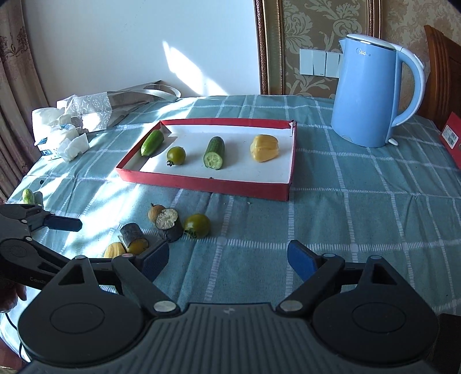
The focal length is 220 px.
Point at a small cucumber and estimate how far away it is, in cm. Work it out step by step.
Position in the image: (213, 157)
Edge pixels: (206, 150), (224, 154)
Apparent size = sqrt((224 - 206)^2 + (154 - 150)^2) = 18 px
Real size: about 3.1 cm
Depth = focal length * real size / apparent size = 220 * 3.1 / 18 = 37.9 cm
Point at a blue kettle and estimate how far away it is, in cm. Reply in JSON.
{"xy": [365, 107], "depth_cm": 34.3}
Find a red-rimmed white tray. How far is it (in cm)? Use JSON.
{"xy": [253, 185], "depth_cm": 29.7}
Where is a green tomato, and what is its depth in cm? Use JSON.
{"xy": [176, 153], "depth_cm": 37.7}
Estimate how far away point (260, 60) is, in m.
0.584
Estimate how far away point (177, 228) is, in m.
0.274
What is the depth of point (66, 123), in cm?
53.7
